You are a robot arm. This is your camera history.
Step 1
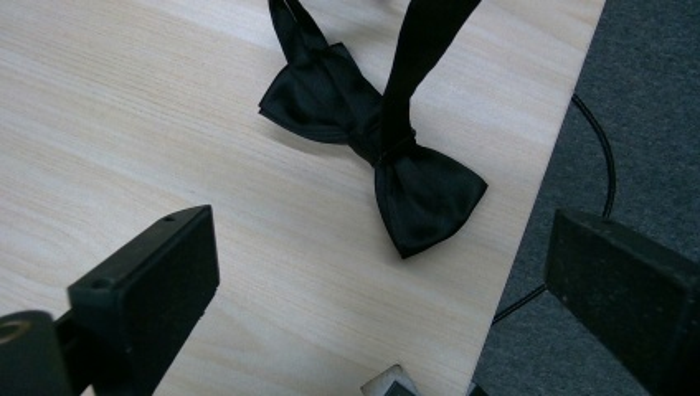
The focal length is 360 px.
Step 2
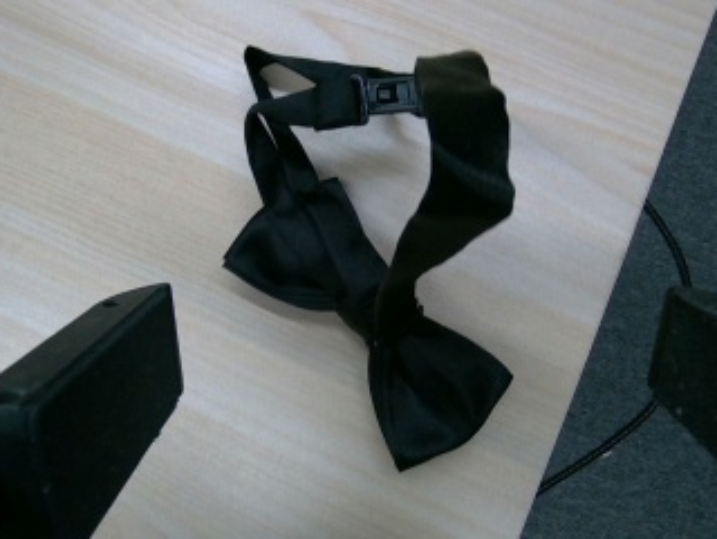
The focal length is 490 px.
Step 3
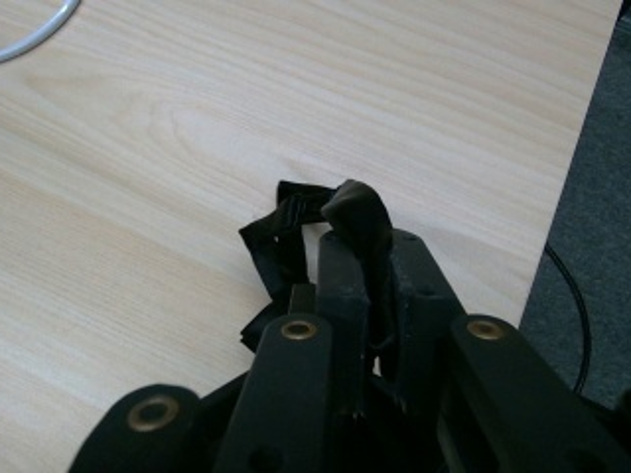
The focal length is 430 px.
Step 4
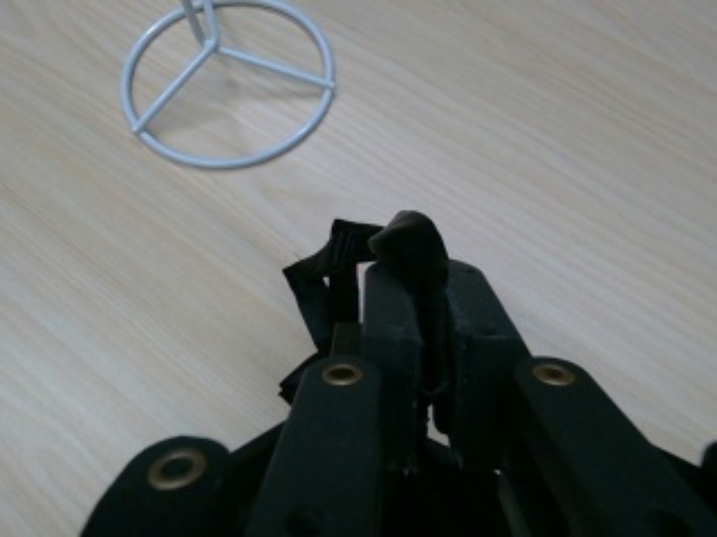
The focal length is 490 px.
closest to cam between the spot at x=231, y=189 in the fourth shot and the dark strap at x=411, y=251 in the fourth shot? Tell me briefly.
The dark strap at x=411, y=251 in the fourth shot, by the look of it.
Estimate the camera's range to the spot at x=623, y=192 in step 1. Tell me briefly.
It's 827 millimetres away.
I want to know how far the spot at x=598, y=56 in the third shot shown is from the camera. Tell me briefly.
About 253 millimetres from the camera.
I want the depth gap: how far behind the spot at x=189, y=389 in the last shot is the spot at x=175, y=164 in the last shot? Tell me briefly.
It's 43 millimetres deeper.
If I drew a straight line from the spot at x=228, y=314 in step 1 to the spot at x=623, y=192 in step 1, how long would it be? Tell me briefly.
Roughly 961 millimetres in a straight line.
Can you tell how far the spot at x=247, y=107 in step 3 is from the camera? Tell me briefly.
The camera is 243 millimetres from the spot at x=247, y=107 in step 3.
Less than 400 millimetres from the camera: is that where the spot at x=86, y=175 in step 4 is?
yep
